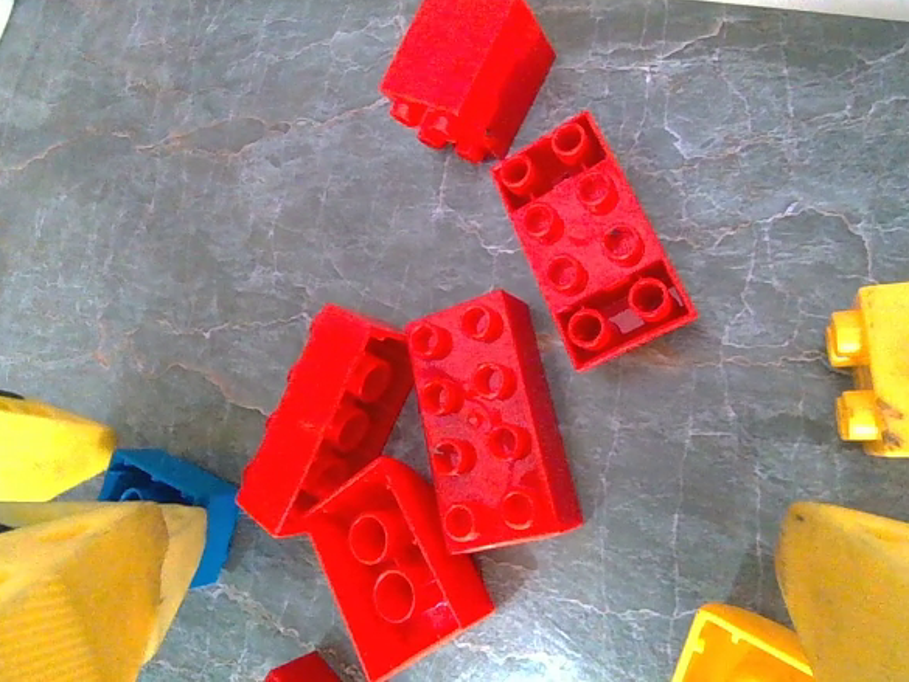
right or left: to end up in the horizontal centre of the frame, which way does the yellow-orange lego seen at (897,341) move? Left
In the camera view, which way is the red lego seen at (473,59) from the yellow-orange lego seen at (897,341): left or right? Left
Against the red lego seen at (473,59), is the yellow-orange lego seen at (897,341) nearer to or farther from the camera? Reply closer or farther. Closer
